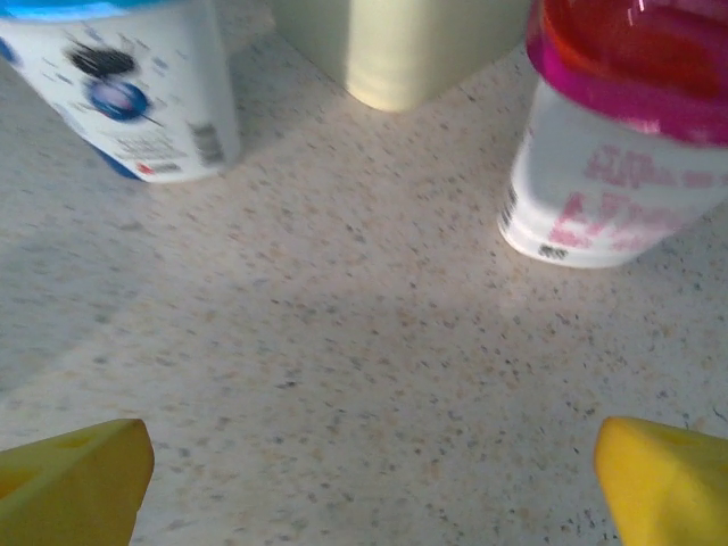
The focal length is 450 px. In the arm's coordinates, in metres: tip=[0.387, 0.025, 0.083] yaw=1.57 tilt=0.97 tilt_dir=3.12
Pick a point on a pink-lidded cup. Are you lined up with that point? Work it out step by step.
Pink-lidded cup: at (620, 148)
Going straight down, the gripper lands at: (365, 475)
Error right in the picture ≈ 0.068 m
Error up in the picture ≈ 0.074 m
Picture right, in the arm's axes = (cos(yaw), sin(yaw)) = (cos(1.57), sin(1.57)) = (0.001, 1.000)
Picture up, in the arm's axes = (-sin(yaw), cos(yaw)) = (-1.000, 0.001)
Move = error right × picture right + error up × picture up = 0.068 × (0.001, 1.000) + 0.074 × (-1.000, 0.001) = (-0.074, 0.068) m
Goal = tip + move = (0.387, 0.025) + (-0.074, 0.068) = (0.313, 0.093) m
Length of the move = √((-0.074)² + 0.068²) = 0.100 m
Lined up (within 0.02 m)? 0.100 ≥ 0.02, so no
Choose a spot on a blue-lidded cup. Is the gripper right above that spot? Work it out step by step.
Blue-lidded cup: at (125, 91)
Going straight down, the gripper lands at: (365, 475)
Error right in the picture ≈ -0.085 m
Error up in the picture ≈ 0.118 m
Picture right, in the arm's axes = (cos(yaw), sin(yaw)) = (cos(1.57), sin(1.57)) = (0.001, 1.000)
Picture up, in the arm's axes = (-sin(yaw), cos(yaw)) = (-1.000, 0.001)
Move = error right × picture right + error up × picture up = -0.085 × (0.001, 1.000) + 0.118 × (-1.000, 0.001) = (-0.118, -0.085) m
Goal = tip + move = (0.387, 0.025) + (-0.118, -0.085) = (0.269, -0.060) m
Length of the move = √((-0.118)² + (-0.085)²) = 0.145 m
Lined up (within 0.02 m)? 0.145 ≥ 0.02, so no
